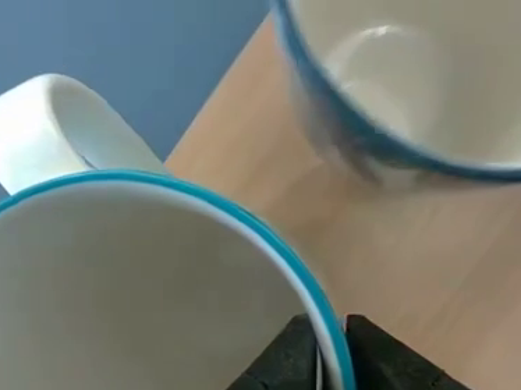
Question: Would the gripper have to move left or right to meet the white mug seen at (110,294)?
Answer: left

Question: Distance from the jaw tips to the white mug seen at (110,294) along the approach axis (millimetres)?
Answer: around 20 millimetres

